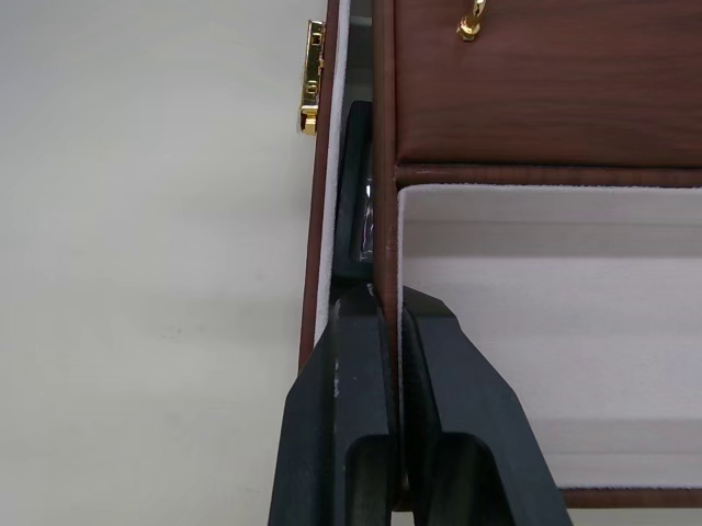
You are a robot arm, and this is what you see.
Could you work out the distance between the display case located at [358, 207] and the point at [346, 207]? 0.4 centimetres
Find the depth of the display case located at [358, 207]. 12.6 centimetres
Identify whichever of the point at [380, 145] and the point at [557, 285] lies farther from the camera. the point at [557, 285]
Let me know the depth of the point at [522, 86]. 9.0 centimetres
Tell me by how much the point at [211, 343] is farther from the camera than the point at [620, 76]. 7.8 centimetres
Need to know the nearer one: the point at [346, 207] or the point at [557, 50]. the point at [557, 50]
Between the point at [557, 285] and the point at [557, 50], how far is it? 5.9 centimetres
